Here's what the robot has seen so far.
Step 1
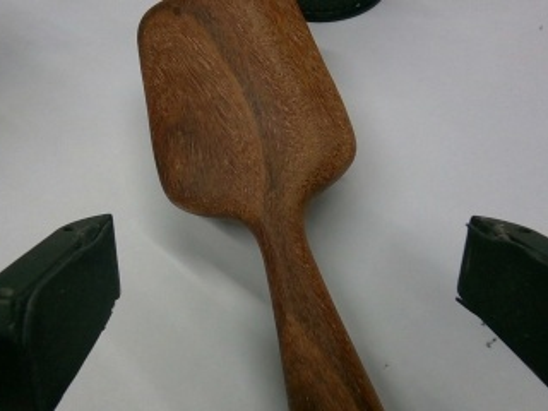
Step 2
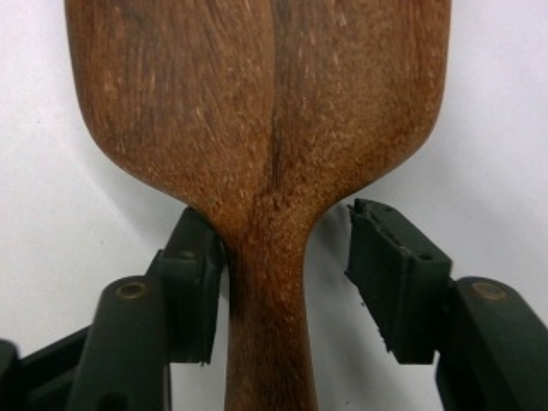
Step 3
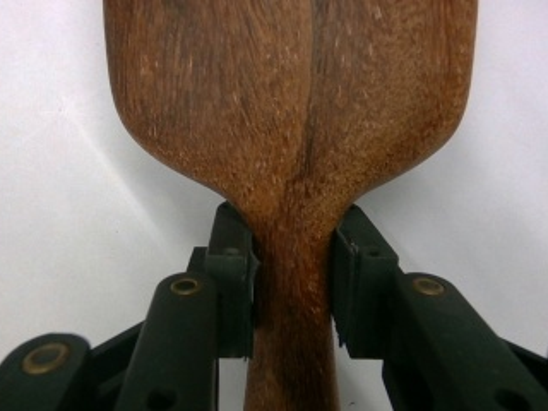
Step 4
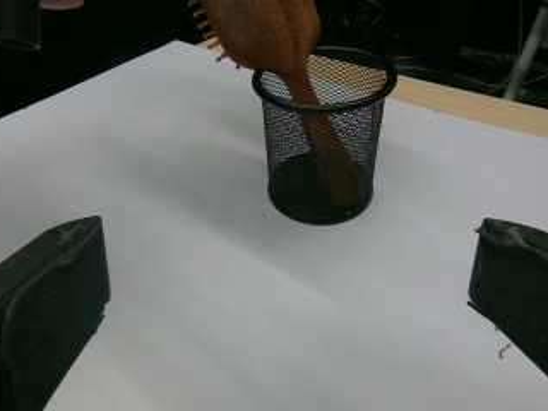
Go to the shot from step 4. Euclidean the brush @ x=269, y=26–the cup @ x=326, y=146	3in
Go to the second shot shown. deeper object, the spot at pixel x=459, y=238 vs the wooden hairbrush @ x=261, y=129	the spot at pixel x=459, y=238
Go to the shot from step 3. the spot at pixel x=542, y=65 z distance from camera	5in
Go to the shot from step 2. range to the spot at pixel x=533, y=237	4in
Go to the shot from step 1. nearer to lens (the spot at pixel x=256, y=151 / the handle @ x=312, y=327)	the handle @ x=312, y=327
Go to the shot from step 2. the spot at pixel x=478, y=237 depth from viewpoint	4in
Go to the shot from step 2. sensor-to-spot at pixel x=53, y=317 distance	4in
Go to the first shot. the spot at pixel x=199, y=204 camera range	6in
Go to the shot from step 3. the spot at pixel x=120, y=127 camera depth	4in
